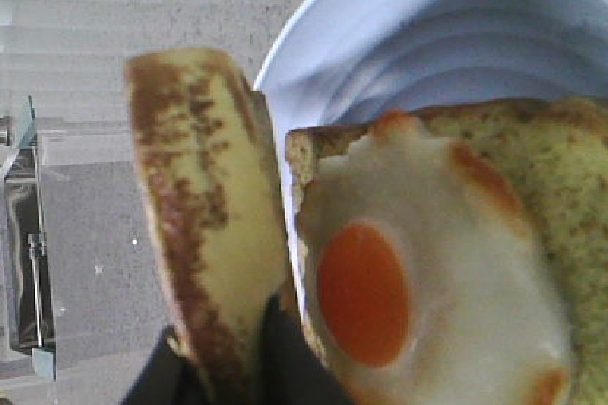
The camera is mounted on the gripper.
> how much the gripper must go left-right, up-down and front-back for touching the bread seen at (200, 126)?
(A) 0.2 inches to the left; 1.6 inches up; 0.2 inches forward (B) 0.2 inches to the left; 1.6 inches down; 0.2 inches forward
(A) 0.2 inches to the left; 1.6 inches up; 0.2 inches forward
